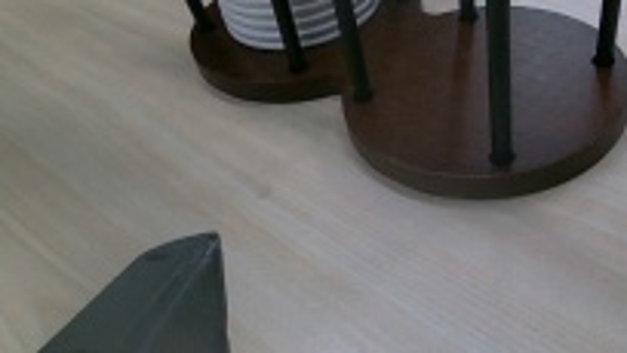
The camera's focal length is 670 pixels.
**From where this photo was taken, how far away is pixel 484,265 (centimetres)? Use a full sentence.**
From where the picture was taken, pixel 484,265 is about 19.8 cm away.

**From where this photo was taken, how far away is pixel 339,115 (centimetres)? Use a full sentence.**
From where the picture was taken, pixel 339,115 is about 27.0 cm away.

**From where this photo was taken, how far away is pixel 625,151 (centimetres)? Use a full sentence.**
From where the picture was taken, pixel 625,151 is about 21.9 cm away.

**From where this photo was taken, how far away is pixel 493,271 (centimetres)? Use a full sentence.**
From where the picture was taken, pixel 493,271 is about 19.5 cm away.

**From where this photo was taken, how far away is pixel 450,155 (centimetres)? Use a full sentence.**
From where the picture was taken, pixel 450,155 is about 22.2 cm away.

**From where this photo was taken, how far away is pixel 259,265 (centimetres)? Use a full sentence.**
From where the picture was taken, pixel 259,265 is about 22.1 cm away.

